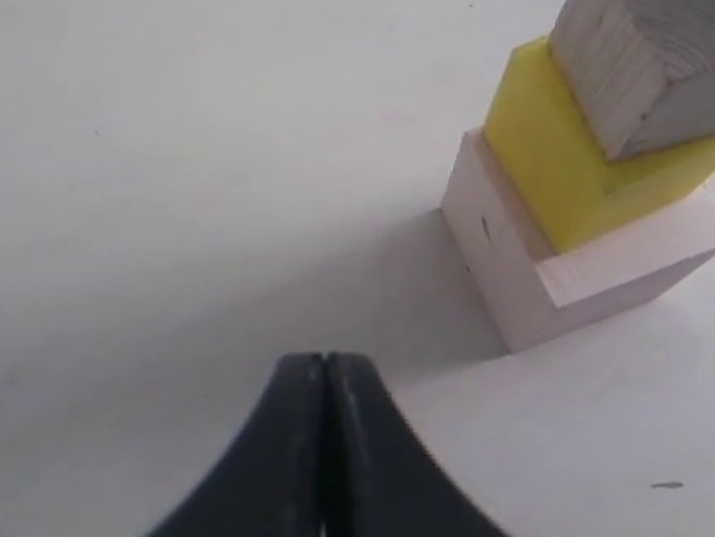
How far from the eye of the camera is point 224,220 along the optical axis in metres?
0.395

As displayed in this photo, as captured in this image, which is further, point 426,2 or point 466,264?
point 426,2

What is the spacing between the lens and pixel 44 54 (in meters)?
0.424

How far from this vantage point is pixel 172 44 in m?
0.429

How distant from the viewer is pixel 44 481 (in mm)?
351

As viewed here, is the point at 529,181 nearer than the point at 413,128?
Yes

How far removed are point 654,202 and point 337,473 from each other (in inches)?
9.37

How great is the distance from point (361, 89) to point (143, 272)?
15.0cm

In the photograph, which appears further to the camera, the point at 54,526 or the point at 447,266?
the point at 447,266

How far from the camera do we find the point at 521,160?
30.2 cm

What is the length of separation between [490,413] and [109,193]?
0.702ft

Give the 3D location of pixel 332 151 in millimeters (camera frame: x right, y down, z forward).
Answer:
(-13, -61, 411)

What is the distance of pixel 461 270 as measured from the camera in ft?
1.284

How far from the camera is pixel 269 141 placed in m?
0.411

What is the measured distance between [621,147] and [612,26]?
1.52 inches

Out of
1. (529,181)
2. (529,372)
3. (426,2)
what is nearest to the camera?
(529,181)

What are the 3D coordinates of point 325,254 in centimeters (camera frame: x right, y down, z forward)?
(-1.6, -0.7, 39.1)

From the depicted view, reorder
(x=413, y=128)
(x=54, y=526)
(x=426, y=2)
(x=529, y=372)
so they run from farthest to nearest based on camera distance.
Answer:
1. (x=426, y=2)
2. (x=413, y=128)
3. (x=529, y=372)
4. (x=54, y=526)

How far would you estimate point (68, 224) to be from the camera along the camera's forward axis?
0.391 metres

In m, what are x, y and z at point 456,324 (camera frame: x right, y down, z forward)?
(0.047, 0.026, 0.382)

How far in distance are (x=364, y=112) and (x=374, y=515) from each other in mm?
357

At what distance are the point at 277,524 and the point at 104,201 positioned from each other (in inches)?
13.66

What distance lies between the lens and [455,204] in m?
0.375
